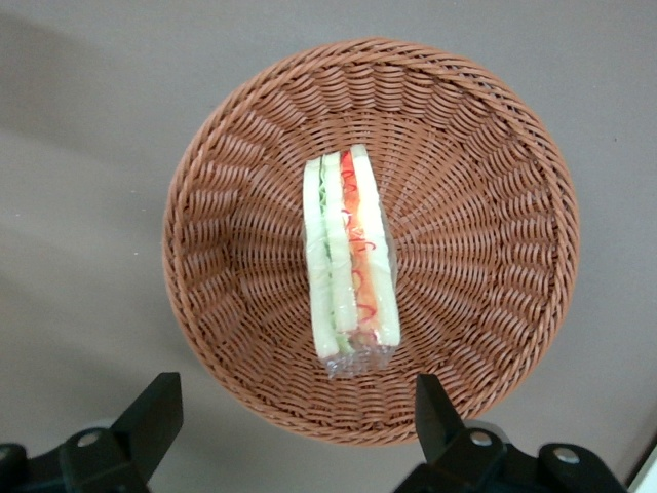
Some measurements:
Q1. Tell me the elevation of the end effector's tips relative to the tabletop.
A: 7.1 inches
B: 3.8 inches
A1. A

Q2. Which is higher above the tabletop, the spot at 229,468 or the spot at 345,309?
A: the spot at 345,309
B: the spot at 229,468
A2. A

